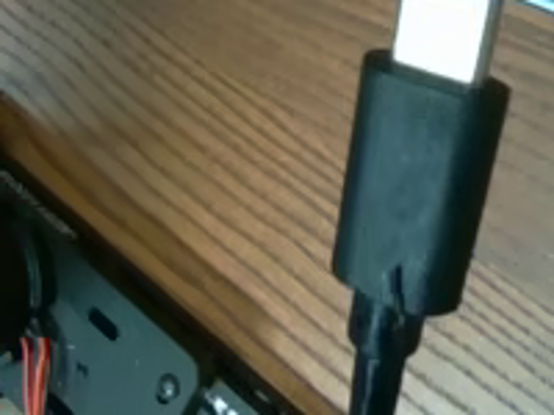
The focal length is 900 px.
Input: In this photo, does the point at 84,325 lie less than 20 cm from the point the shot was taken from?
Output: no
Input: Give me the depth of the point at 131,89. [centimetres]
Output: 35.9 cm
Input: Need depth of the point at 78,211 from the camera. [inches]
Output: 14.8 in
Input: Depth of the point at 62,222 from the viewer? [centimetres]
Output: 35.0 cm
